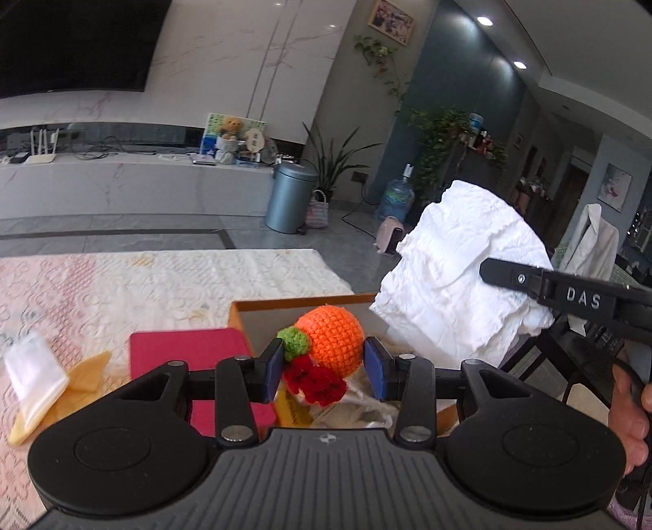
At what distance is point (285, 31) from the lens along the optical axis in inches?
57.44

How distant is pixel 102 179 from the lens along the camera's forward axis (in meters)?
1.23

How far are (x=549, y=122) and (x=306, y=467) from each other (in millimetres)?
5523

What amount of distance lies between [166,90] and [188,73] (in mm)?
161

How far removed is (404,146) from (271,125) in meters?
1.23

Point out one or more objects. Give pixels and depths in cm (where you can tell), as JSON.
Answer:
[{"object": "pink lace tablecloth", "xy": [122, 285]}, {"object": "orange crocheted ball", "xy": [334, 336], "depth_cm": 13.3}, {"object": "orange box", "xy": [245, 322]}, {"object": "red box", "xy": [183, 351], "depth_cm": 24.6}]

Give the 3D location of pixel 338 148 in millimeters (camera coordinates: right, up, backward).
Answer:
(85, 958, -2193)

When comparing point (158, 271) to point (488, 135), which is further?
point (488, 135)

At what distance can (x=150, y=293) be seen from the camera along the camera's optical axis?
44.8 cm

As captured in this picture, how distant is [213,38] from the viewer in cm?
128.3

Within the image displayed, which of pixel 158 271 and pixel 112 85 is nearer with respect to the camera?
pixel 158 271

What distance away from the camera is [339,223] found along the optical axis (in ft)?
7.34

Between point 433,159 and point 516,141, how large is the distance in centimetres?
201.8

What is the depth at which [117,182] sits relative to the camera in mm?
1293

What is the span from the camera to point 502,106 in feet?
9.20

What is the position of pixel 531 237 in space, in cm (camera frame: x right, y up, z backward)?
(13.7, 2.4, -17.0)

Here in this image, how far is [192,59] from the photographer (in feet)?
4.28

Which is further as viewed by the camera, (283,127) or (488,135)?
(488,135)
